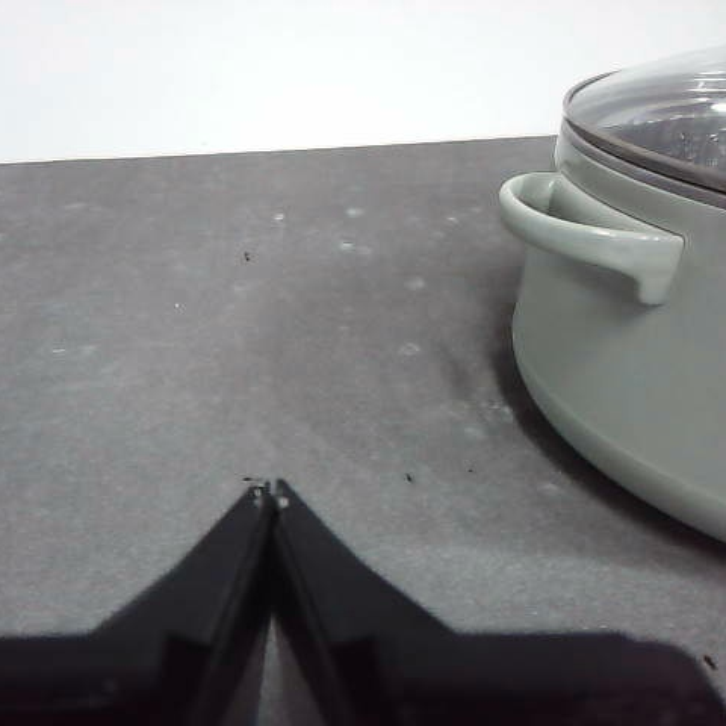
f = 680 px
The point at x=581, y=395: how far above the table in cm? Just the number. 4.8
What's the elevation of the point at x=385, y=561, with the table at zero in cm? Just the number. 0.0
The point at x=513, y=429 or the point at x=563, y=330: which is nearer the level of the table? point at x=513, y=429
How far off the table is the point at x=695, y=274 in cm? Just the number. 11.3
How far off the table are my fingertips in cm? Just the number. 12.0
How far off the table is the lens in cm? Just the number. 21.5
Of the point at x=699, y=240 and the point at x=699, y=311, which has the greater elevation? point at x=699, y=240
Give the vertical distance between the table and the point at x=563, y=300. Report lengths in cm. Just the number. 8.1
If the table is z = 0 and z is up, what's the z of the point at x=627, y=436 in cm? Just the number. 4.4
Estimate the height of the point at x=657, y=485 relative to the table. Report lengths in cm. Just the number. 3.1
